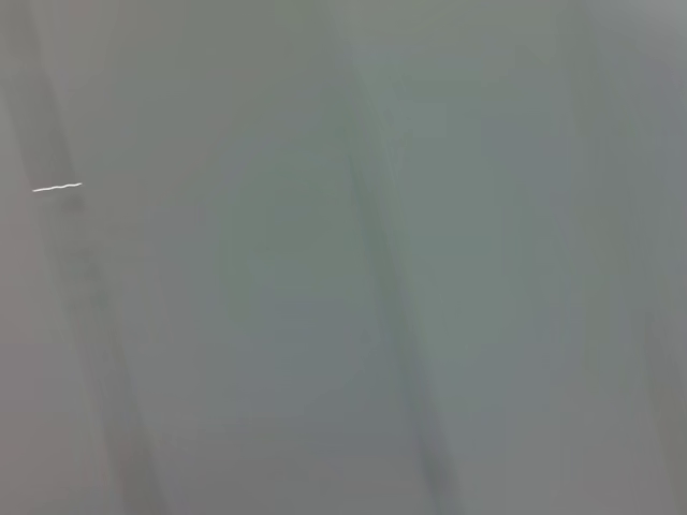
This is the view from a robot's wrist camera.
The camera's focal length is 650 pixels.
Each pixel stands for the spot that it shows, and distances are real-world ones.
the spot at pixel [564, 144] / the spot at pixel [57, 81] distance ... 28.1 cm
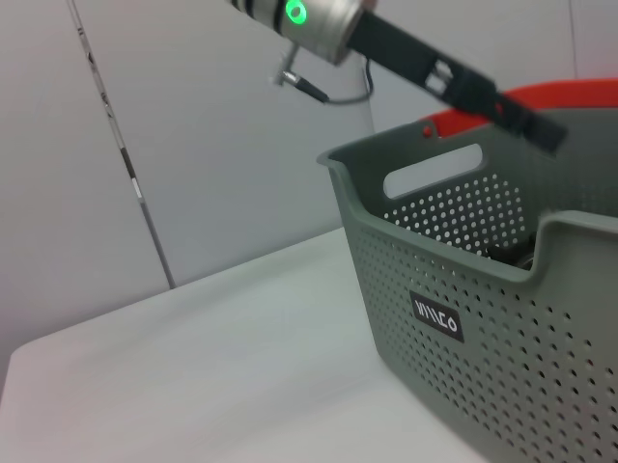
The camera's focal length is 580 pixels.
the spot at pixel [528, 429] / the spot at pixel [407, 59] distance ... 24.1 cm
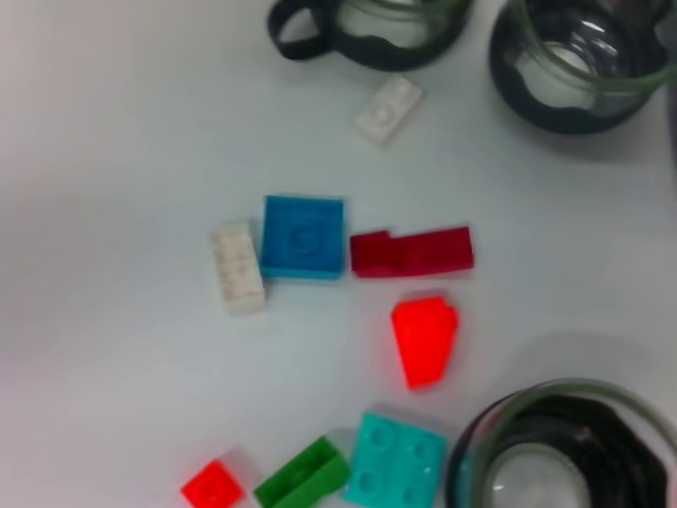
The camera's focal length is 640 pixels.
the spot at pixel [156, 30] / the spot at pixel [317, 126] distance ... 8.9 cm
